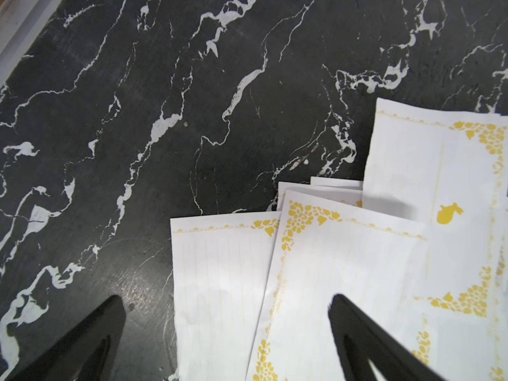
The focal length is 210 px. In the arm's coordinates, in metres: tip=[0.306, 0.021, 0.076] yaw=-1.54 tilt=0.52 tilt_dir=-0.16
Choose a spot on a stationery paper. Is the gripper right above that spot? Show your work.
Stationery paper: at (222, 246)
Spot straight below the gripper: (218, 262)
Gap right in the image: about 0.002 m
Gap up in the image: about 0.011 m
Image right, in the arm's axes = (cos(yaw), sin(yaw)) = (cos(-1.54), sin(-1.54)) = (0.031, -1.000)
Image up, in the arm's axes = (-sin(yaw), cos(yaw)) = (1.000, 0.031)
Move = gap right * image right + gap up * image up = 0.002 * (0.031, -1.000) + 0.011 * (1.000, 0.031) = (0.011, -0.002) m
Goal = tip + move = (0.306, 0.021) + (0.011, -0.002) = (0.317, 0.019) m
Distance to move = sqrt(0.011^2 + (-0.002)^2) = 0.011 m
Lined up (within 0.02 m)? 0.011 < 0.02, so yes
